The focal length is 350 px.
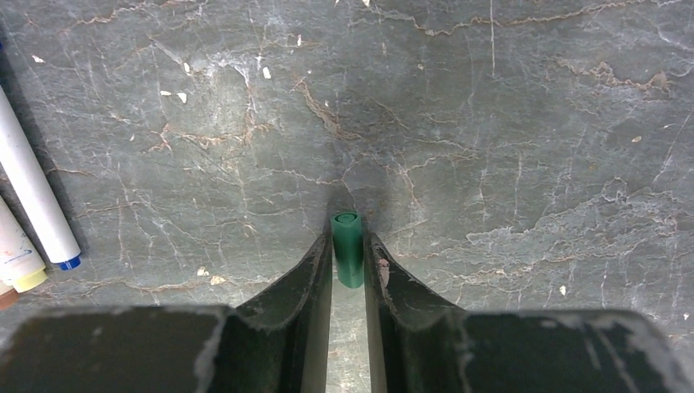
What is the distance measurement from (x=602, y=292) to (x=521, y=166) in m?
0.085

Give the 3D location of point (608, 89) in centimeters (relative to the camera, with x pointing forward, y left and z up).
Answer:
(13.3, -9.7, 4.1)

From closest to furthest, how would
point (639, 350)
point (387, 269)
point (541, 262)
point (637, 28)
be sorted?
point (639, 350), point (387, 269), point (637, 28), point (541, 262)

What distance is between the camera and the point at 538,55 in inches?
4.99

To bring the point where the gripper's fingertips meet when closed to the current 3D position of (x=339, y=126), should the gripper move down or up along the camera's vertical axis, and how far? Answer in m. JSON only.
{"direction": "up", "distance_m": 0.045}

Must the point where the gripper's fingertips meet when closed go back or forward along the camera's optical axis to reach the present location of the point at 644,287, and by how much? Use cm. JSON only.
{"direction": "forward", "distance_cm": 2.2}

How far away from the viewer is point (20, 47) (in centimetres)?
11.7

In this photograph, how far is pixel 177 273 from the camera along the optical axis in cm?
15.3

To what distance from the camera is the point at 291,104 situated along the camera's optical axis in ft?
0.422

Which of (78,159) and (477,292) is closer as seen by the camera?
(78,159)

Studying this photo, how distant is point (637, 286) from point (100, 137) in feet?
0.802

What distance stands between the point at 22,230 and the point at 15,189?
2.3 centimetres

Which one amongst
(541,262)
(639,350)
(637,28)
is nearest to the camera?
(639,350)

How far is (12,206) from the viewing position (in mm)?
138

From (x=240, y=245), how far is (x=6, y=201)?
0.090m

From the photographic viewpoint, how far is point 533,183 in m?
0.146

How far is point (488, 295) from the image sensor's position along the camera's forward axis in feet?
0.551

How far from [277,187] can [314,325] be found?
0.252ft

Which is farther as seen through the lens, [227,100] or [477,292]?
[477,292]

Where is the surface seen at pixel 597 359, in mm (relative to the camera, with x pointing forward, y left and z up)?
(31, -22, -15)

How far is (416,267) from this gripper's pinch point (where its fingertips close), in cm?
3.4

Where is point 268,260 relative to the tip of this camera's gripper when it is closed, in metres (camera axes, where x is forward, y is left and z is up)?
(0.004, 0.034, -0.009)

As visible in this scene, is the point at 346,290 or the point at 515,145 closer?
the point at 515,145

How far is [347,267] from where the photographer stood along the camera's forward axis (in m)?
0.146

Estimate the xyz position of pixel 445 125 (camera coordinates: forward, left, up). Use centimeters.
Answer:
(13.5, -3.5, 2.7)

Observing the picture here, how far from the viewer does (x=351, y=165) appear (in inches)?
5.47

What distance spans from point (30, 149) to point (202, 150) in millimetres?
59
